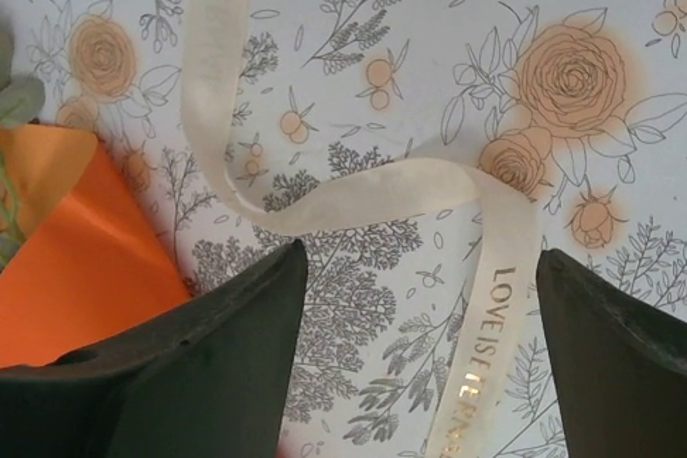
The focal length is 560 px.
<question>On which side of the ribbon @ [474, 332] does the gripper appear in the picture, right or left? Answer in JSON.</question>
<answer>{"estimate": "left"}</answer>
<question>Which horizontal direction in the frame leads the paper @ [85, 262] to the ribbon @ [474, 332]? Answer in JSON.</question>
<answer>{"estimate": "right"}</answer>
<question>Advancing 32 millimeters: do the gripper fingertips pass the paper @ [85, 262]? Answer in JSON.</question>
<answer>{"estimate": false}</answer>
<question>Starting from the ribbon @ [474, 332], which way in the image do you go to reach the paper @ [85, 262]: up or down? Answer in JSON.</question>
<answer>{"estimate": "up"}</answer>
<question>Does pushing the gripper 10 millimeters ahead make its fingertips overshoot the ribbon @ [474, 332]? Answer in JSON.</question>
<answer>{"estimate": false}</answer>
